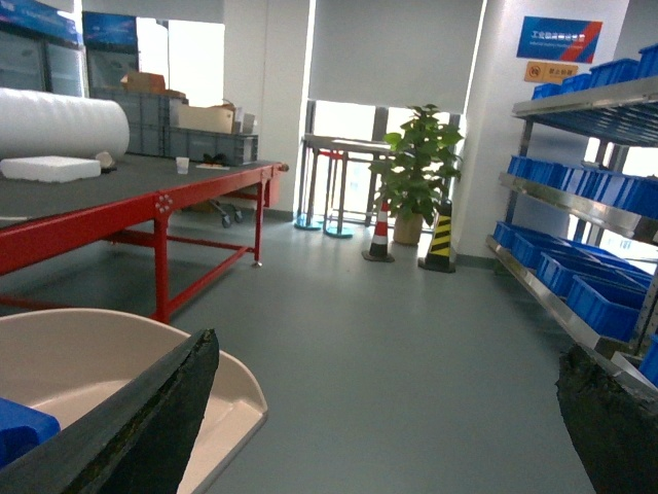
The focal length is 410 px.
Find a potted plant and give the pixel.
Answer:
(411,170)

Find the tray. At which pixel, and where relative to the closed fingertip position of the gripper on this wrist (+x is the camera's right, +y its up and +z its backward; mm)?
[94,360], offset (-178, -52, -184)

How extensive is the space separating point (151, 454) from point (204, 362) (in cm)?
2.2

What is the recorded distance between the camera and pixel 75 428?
67 millimetres

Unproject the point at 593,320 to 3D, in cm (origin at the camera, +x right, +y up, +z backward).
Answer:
(125.4, -32.5, -200.0)

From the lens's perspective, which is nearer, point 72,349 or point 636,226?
point 72,349

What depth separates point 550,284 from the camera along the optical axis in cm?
247.3

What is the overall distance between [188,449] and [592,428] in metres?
0.084

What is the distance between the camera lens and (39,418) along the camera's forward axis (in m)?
0.207

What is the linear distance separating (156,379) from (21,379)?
0.251 m

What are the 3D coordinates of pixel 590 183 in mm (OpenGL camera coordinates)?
(1360, 378, -2197)

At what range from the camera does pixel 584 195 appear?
2234 millimetres

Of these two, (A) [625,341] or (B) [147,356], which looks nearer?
(B) [147,356]

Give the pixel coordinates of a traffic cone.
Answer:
[379, 235]

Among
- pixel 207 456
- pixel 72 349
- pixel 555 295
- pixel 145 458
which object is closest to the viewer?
pixel 145 458

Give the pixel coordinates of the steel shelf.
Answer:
(576, 206)

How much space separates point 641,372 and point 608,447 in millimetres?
1951

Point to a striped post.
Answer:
(442, 232)

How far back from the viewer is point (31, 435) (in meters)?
0.200

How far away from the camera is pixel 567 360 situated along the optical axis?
9.5 cm

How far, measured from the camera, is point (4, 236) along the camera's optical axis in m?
1.079

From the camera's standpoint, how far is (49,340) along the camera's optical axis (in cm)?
27.5
